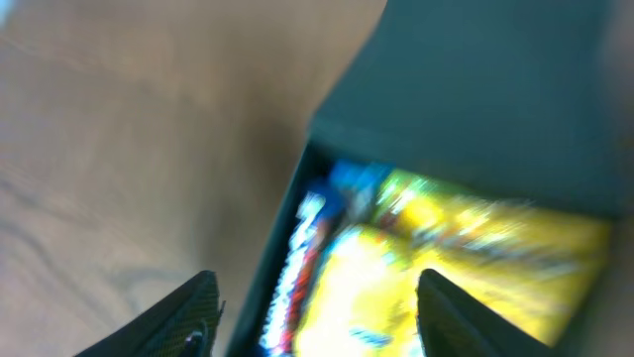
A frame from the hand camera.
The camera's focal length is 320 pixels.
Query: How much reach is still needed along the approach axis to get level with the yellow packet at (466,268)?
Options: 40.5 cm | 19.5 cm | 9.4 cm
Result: 9.4 cm
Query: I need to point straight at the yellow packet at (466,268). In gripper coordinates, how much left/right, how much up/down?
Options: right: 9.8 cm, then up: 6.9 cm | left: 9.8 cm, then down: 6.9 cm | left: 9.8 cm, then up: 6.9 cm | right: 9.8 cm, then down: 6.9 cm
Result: right: 9.8 cm, then down: 6.9 cm
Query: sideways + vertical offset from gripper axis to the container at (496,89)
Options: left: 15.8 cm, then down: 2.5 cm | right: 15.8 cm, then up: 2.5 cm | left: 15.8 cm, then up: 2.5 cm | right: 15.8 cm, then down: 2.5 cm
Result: right: 15.8 cm, then up: 2.5 cm
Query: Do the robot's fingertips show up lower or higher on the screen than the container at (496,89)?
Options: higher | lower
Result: lower
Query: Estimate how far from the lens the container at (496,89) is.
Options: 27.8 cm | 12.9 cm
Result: 27.8 cm
